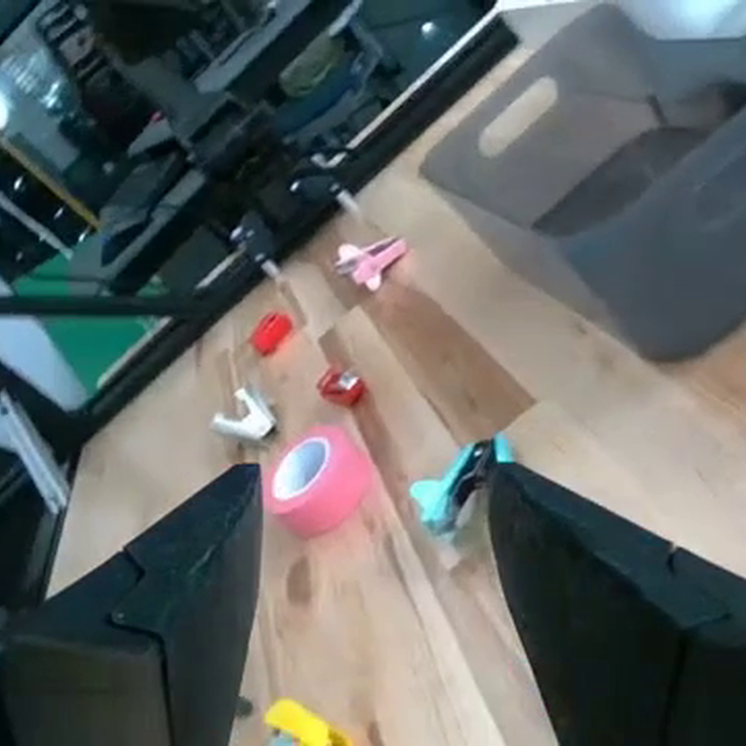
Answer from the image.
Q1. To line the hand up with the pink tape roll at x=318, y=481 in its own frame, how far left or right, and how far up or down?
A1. Shift 14 millimetres to the left and 124 millimetres down.

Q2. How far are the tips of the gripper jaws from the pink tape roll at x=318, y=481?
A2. Distance is 252 millimetres.

